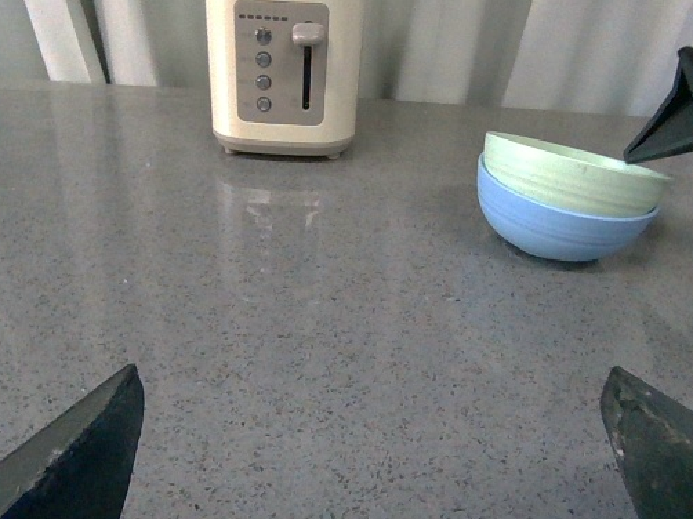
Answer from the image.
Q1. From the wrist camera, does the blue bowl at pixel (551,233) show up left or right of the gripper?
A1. right

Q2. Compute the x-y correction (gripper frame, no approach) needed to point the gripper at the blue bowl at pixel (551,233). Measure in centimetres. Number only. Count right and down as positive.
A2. 15.2, 9.6

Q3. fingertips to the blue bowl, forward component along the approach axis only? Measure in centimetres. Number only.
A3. 25.9

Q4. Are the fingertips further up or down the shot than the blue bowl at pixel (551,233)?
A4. down

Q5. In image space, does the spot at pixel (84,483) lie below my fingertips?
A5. yes

